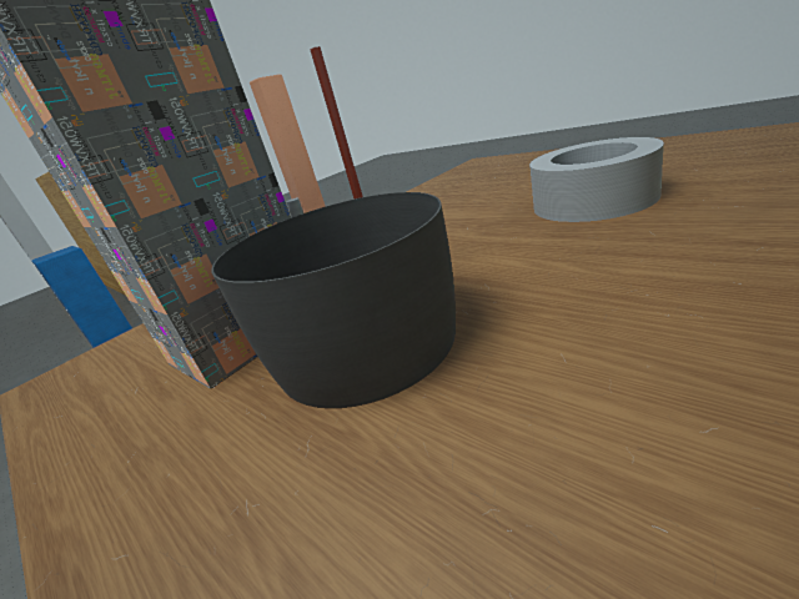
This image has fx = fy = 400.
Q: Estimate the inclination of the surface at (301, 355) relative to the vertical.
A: 4°
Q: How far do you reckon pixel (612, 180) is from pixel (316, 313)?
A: 294 millimetres
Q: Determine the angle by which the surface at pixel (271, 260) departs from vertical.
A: 1°
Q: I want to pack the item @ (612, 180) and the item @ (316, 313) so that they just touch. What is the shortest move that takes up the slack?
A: 167 millimetres
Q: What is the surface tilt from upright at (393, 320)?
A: 3°
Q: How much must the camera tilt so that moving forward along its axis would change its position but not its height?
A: 26°
